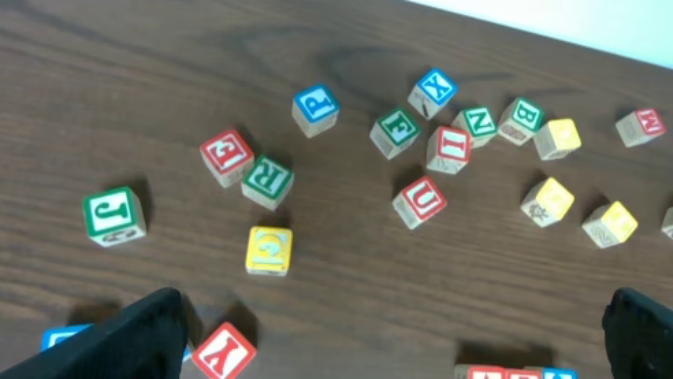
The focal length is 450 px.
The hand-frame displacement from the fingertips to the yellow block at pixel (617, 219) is 21cm to the right, 16cm down and 27cm forward.
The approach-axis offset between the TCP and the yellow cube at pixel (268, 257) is 18cm.
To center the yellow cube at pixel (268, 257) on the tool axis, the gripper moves 9cm to the left and 13cm down.
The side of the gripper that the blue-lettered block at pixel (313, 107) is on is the left.
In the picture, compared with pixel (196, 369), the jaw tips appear higher.
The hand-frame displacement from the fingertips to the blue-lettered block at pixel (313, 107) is 6cm to the left, 5cm down and 28cm forward.
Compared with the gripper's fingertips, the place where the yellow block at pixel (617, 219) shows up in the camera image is higher.
